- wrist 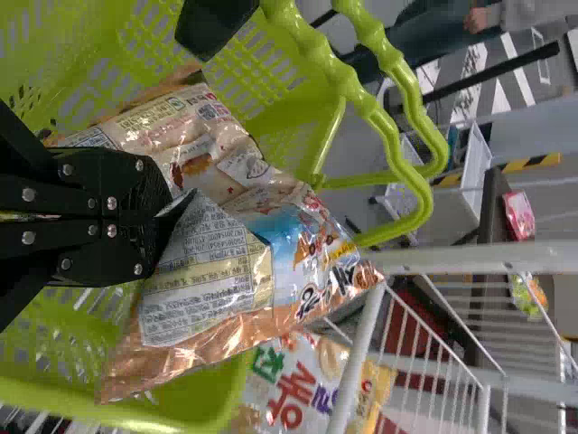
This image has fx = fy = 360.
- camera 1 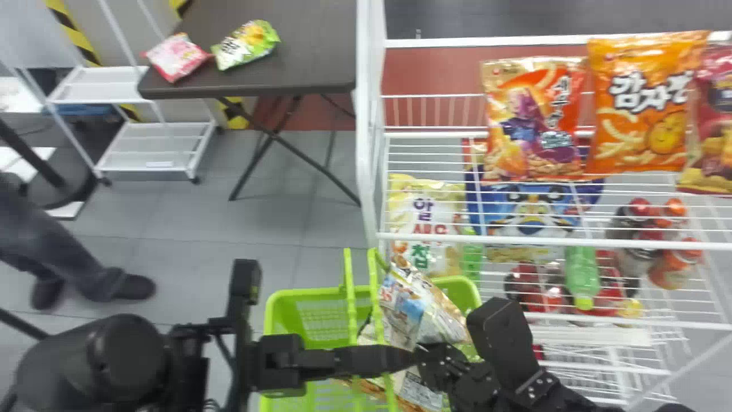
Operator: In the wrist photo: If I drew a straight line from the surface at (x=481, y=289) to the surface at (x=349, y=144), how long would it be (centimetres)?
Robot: About 115.0 centimeters, straight-line.
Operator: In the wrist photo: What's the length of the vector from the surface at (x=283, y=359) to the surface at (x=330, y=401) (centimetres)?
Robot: That's roughly 8.2 centimeters.
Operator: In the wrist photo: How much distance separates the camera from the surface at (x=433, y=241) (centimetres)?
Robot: Depth: 202.7 centimeters.
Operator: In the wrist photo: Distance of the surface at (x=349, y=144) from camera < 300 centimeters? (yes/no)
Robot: Yes
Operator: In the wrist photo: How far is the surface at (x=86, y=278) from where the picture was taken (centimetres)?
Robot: Roughly 11.8 centimeters.
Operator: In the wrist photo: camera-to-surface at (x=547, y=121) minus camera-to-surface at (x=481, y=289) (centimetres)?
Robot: Depth difference is 100.6 centimeters.
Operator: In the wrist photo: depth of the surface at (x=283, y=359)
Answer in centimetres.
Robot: 47.1 centimeters from the camera.
